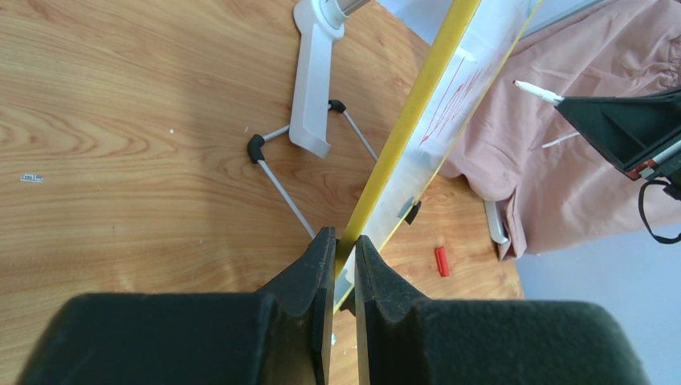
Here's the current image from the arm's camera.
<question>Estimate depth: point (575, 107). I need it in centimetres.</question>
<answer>About 31.9 cm from the camera.</answer>
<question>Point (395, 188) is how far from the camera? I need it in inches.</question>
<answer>About 5.8 in.</answer>
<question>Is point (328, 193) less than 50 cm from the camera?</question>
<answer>yes</answer>
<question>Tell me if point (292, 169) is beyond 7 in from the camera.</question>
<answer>yes</answer>
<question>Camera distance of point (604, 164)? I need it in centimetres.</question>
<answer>Somewhere near 60.4 cm.</answer>
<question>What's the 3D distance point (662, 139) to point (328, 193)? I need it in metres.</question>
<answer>Around 0.296 m, point to point.</answer>
